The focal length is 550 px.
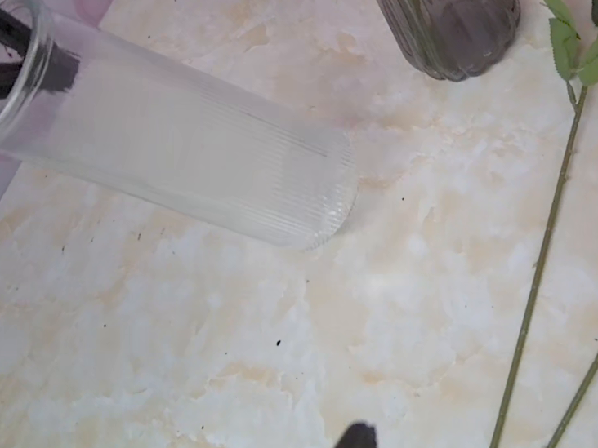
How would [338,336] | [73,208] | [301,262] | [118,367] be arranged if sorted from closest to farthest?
[338,336] < [301,262] < [118,367] < [73,208]

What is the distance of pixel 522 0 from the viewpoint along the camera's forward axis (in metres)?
0.393

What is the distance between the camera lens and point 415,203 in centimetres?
39.8

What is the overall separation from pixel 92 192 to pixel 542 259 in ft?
1.501

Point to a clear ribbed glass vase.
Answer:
(178, 139)

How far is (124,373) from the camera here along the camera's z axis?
1.688 feet

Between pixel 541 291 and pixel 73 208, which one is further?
pixel 73 208

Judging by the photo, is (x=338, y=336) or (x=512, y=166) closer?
(x=512, y=166)

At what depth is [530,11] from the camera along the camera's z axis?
15.19 inches

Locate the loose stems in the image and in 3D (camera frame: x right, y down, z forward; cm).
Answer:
[551, 241], at (15.7, 1.4, 32.5)

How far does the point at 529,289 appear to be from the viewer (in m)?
0.326

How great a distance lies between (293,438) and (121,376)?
0.572ft

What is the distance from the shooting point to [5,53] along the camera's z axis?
0.288 m

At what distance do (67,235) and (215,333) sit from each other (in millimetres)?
226

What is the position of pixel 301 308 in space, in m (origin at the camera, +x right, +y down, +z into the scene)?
(0.007, 0.056, 0.430)

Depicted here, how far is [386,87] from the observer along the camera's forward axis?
44.9 centimetres

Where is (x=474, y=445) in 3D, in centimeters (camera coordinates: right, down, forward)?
(10.2, 12.1, 32.3)

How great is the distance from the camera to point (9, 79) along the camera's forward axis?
11.29 inches
